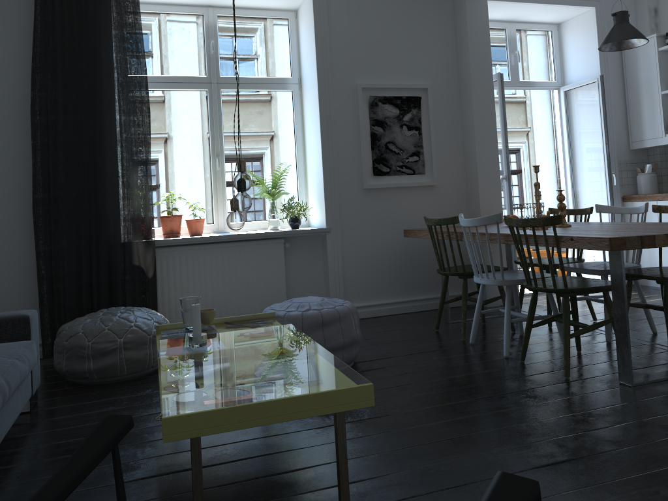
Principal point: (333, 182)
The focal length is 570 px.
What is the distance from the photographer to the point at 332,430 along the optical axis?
2408mm

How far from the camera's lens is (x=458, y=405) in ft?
8.54

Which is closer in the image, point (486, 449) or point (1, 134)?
point (486, 449)

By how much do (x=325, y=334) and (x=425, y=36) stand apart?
9.82ft

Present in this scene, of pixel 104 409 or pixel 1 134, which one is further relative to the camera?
pixel 1 134

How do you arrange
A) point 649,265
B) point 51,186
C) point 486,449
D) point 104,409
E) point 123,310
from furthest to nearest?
point 649,265 > point 51,186 > point 123,310 > point 104,409 > point 486,449

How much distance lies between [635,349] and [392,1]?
3306mm

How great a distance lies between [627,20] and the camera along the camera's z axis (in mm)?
4762

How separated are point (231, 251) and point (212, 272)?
21cm

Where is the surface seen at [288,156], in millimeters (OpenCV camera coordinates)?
(-407, -232, 5163)

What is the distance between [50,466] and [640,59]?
573 centimetres

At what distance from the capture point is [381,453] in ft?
7.03

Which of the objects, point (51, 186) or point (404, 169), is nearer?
point (51, 186)

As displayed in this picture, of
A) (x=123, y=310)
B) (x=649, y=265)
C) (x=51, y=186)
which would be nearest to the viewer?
(x=123, y=310)

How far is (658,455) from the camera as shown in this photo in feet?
6.56

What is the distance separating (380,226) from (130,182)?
2.03 meters

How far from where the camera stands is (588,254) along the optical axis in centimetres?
1534

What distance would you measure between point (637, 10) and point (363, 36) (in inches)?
119

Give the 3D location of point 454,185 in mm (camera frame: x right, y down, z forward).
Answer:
(1070, 32, 5108)

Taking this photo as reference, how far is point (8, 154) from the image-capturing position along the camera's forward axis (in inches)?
159

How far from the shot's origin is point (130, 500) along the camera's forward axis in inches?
75.1

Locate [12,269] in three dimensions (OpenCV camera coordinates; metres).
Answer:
(-2.24, 0.61, 4.00)

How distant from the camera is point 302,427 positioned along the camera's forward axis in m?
2.45
